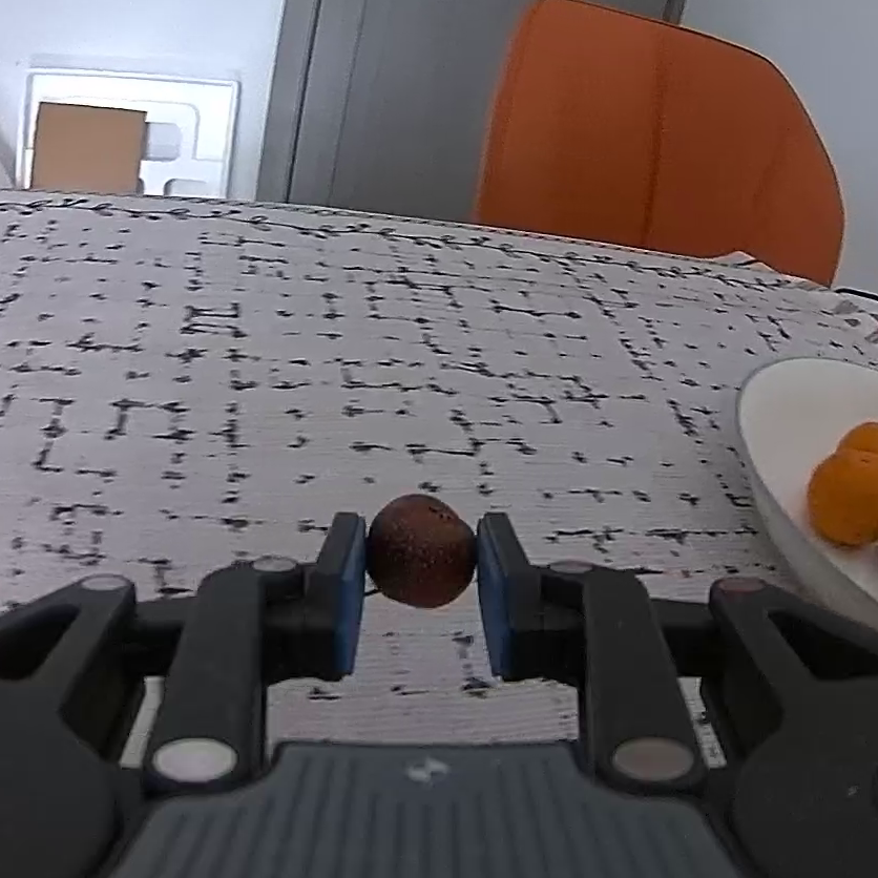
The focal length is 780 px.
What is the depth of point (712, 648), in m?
0.09
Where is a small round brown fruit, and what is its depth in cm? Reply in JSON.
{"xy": [418, 538], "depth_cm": 13.4}
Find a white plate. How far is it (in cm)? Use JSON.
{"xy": [797, 410], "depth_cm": 32.2}
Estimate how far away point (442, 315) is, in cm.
38.2
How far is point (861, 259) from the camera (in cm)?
110.5
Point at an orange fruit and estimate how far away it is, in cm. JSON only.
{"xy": [855, 496], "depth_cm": 26.5}
